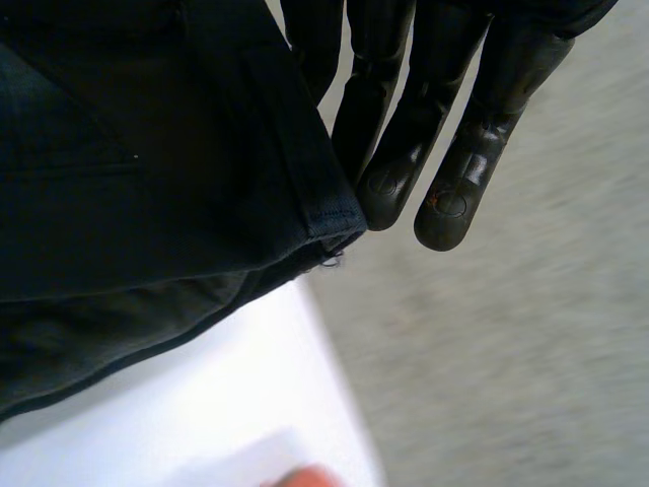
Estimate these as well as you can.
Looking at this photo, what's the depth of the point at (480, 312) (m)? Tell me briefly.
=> About 0.543 m from the camera.
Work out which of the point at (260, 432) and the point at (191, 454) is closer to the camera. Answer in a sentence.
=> The point at (191, 454) is the nearer one.
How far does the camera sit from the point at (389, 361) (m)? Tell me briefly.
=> Maybe 0.593 m.
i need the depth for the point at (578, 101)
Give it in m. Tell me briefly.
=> 0.488 m, roughly.
